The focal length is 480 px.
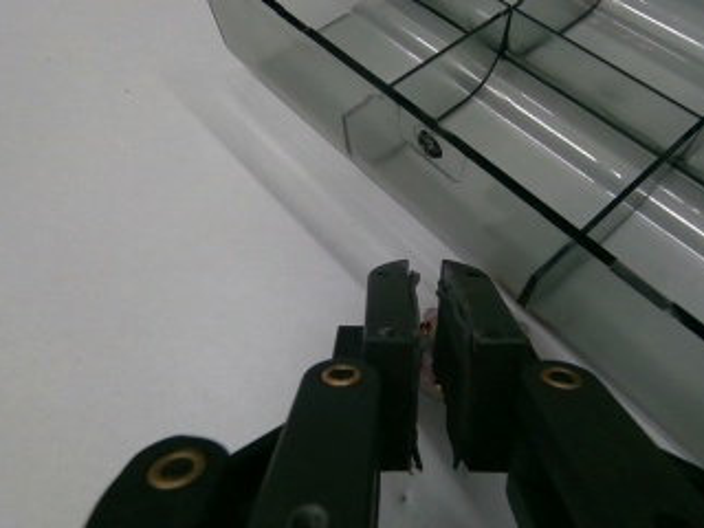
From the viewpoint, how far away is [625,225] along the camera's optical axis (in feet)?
0.397

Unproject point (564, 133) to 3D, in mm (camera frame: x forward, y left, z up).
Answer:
(136, -62, 38)

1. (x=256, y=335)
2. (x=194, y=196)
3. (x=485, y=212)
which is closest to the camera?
(x=485, y=212)

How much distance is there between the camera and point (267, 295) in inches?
4.88

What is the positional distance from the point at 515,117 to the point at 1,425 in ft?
0.516

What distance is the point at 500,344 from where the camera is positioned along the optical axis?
66mm

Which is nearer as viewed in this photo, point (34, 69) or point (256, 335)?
point (256, 335)

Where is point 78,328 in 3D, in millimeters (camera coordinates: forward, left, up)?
(125, 70, -17)

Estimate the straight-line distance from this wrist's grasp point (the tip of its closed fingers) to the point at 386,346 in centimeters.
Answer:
4.4

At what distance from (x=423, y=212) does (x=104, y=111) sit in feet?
0.376

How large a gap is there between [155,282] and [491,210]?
0.089 metres

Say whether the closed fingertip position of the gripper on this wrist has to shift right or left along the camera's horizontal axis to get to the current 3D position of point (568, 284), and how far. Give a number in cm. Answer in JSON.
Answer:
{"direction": "right", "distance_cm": 2.6}

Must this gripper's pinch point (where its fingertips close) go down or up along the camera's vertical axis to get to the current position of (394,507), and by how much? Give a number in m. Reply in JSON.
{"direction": "down", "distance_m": 0.044}

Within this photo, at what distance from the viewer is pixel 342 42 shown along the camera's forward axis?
0.164 m

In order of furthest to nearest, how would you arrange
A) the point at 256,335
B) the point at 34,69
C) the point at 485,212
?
the point at 34,69 → the point at 256,335 → the point at 485,212

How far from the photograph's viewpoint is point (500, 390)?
0.067 m

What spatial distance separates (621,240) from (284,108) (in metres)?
0.106

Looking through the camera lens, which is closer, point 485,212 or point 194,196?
point 485,212

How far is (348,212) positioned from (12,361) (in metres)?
0.093

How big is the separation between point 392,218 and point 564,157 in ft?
0.172

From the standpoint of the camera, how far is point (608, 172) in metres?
0.129

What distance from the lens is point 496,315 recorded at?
0.073 metres

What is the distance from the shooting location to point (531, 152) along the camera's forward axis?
5.31 inches

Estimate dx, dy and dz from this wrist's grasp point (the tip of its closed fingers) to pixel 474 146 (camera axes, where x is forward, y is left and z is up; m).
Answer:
(0.027, -0.021, 0.041)

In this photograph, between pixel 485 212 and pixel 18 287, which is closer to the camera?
pixel 485 212

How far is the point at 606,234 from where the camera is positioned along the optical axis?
0.119 m

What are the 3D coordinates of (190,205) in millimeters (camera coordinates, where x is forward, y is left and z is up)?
(140, 46, 17)
